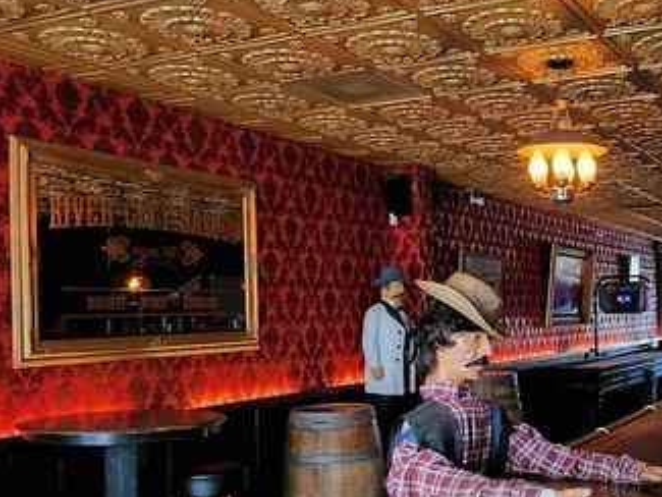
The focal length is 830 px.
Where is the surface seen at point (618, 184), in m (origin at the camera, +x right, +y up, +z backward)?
(2.90, 0.66, -8.03)

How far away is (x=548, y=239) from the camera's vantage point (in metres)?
10.2

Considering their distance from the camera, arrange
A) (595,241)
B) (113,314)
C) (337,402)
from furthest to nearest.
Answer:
(595,241), (337,402), (113,314)

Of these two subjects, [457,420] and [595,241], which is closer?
[457,420]

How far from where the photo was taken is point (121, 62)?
15.5ft

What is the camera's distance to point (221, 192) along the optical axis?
19.4ft

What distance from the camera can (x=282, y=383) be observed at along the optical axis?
6.33 meters

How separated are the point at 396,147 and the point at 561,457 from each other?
14.9 ft

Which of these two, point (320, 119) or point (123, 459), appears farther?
point (320, 119)

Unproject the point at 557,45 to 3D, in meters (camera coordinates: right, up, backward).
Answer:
(1.14, 1.02, -4.09)

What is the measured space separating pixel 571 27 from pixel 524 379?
5081 millimetres

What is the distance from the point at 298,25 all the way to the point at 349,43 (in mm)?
325

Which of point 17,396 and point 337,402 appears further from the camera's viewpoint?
point 337,402

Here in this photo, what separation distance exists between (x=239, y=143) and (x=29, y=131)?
1520 mm

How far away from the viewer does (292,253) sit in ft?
21.4

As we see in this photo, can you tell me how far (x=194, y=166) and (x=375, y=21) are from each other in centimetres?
226

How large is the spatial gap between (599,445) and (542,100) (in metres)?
2.79

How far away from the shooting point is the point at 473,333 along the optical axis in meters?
2.35

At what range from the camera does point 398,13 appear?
12.4 ft

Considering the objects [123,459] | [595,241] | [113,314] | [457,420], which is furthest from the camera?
[595,241]

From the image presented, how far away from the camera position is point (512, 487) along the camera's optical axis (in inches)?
75.7

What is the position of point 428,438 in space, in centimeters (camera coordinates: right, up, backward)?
(27, -52, -222)

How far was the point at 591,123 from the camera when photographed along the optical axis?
5.66 m
